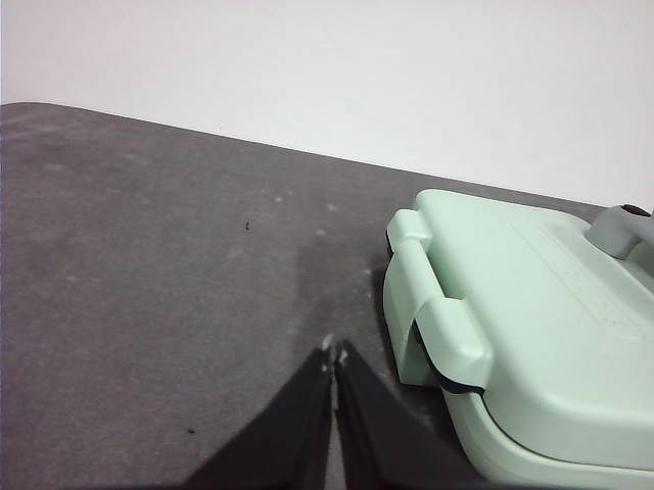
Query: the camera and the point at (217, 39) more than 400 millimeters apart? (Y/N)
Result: Y.
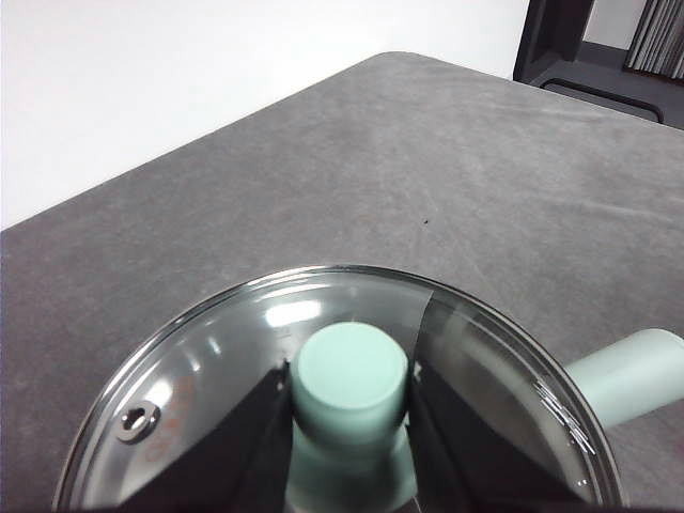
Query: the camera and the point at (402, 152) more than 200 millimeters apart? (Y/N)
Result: Y.
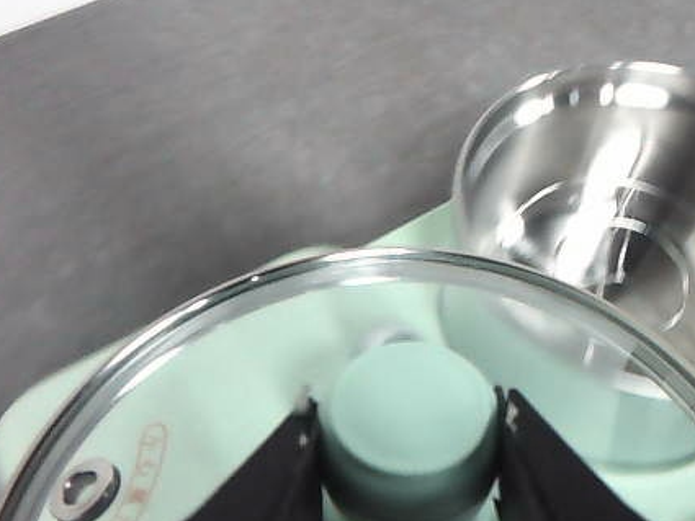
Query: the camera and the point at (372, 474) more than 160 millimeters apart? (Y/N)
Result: N.
